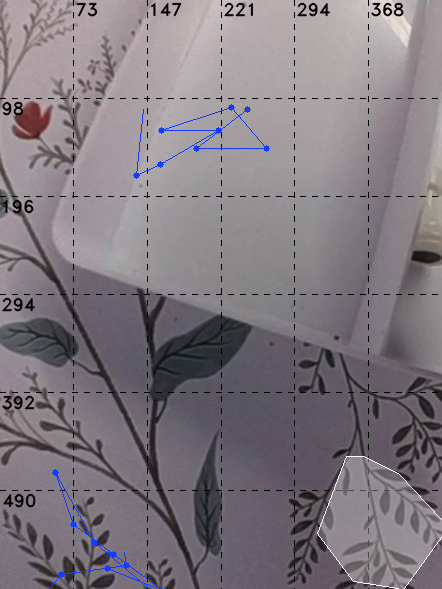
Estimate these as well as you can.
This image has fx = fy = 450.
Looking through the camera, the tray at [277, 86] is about 13.1 cm away.
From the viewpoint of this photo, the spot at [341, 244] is 12.7 cm away.
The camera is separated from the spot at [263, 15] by 13.3 cm.
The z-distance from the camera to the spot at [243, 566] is 12.7 cm.
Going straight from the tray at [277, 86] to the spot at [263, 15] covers 3.0 cm.
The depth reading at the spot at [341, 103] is 12.9 cm.
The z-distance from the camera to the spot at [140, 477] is 13.1 cm.
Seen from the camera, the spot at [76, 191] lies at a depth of 13.3 cm.
